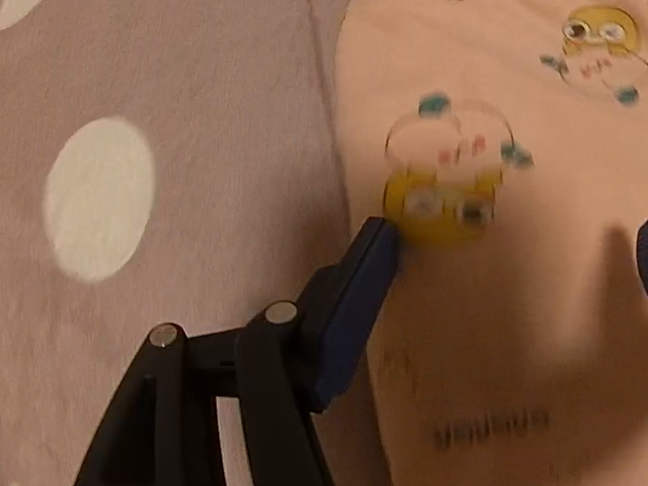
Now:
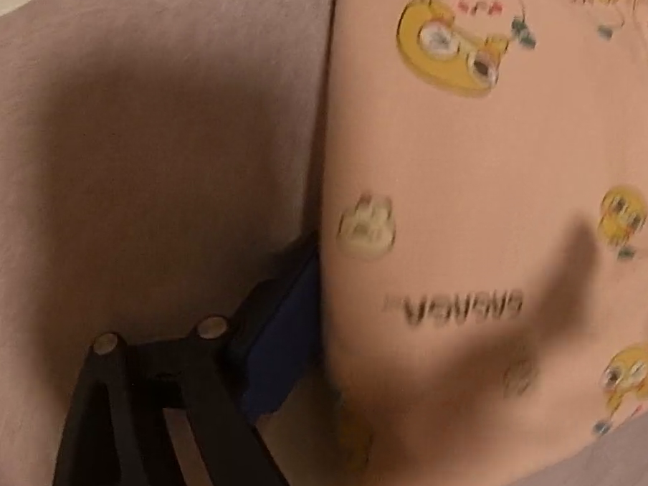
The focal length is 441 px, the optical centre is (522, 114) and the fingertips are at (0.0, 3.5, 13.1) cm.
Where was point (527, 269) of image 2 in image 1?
[549, 384]
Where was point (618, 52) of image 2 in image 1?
[646, 112]
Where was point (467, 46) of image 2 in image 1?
[453, 198]
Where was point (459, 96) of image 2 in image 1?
[455, 248]
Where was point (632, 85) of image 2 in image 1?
out of view
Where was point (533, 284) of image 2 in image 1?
[561, 394]
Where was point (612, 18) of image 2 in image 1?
[636, 73]
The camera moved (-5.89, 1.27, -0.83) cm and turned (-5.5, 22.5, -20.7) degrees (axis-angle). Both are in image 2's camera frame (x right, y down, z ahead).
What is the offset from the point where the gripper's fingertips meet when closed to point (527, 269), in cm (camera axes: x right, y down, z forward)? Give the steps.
Match in image 1: (549, 384)
Lens distortion: large, but it has little effect on this depth
Corrected for the turn = (549, 384) rotated by (5.5, -22.5, 20.7) degrees = (280, 312)
Parallax in x = 280 − 527 = -247 px
Pixels from centre = 280 − 522 = -242 px
Depth = (focal length × move right − pixels from centre × move ahead) / parallax = (441 × (-5.89) − (-242) × (-0.83)) / (-247) = (-2597.49 − 200.86) / (-247) = -2798.35 / (-247) = 11.3 cm
Right of the camera ≈ 0.1 cm
Down from the camera ≈ 4.2 cm
Offset = (right, down, depth) − fingertips = (0.1, 4.2, 11.3) − (0.0, 3.5, 13.1) = (0.1, 0.7, -1.8) cm
Between the fingers? yes
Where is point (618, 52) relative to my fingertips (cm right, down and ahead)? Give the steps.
Match in image 1: (646, 112)
Lens distortion: small
Corrected for the turn = (646, 112) rotated by (5.5, -22.5, 20.7) degrees = (474, 83)
Parallax in x = 474 − 618 = -144 px
Pixels from centre = 474 − 522 = -48 px
Depth = (focal length × move right − pixels from centre × move ahead) / parallax = (441 × (-5.89) − (-48) × (-0.83)) / (-144) = (-2597.49 − 39.84) / (-144) = -2637.33 / (-144) = 18.3 cm
Right of the camera = (x − centre x) × depth / focal length = (618 − 522) × 18.3 / 441 = 4.0 cm
Down from the camera = (y − centre y) × depth / focal length = (52 − 114) × 18.3 / 441 = -2.6 cm
Offset = (right, down, depth) − fingertips = (4.0, -2.6, 18.3) − (0.0, 3.5, 13.1) = (4.0, -6.1, 5.2) cm
Between the fingers? no
